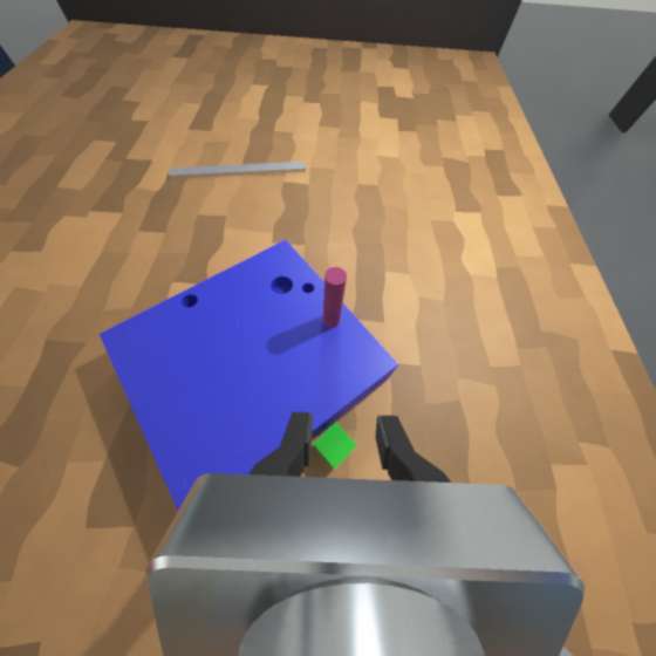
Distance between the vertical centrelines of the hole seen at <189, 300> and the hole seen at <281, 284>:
91mm
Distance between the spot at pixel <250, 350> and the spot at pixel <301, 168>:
332mm
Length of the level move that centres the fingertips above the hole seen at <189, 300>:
191mm
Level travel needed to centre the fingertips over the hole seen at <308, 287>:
150mm
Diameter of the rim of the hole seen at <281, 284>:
23mm
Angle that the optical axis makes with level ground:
62 deg
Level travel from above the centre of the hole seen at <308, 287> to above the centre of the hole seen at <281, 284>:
27mm
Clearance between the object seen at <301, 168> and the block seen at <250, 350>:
187mm
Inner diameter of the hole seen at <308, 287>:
13mm
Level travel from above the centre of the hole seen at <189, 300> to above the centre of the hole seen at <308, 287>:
117mm
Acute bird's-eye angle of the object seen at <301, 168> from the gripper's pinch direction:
10 deg
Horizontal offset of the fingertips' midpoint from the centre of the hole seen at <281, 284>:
160mm
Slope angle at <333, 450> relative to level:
0 deg
